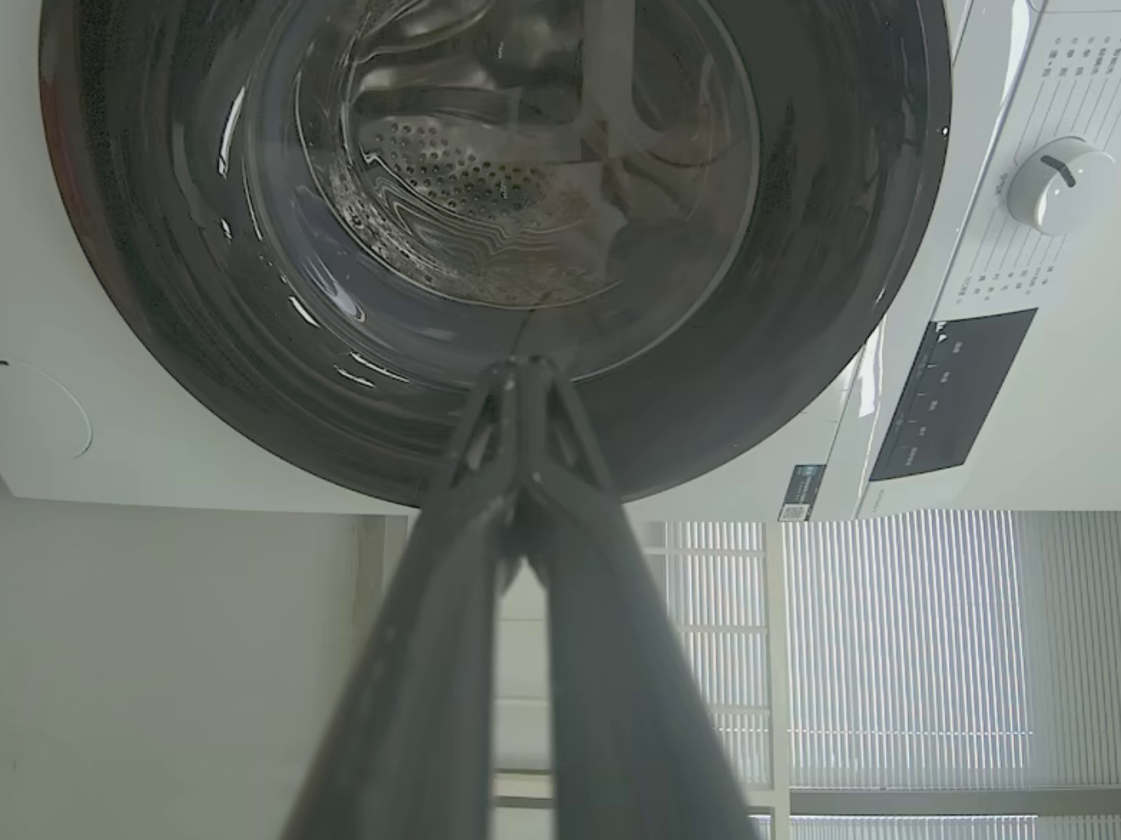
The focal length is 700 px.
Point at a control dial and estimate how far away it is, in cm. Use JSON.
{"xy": [1060, 186], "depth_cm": 41.7}
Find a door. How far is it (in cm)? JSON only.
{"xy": [841, 201], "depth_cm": 39.5}
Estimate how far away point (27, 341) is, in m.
0.517
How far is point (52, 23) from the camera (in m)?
0.357
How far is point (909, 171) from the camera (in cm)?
37.2
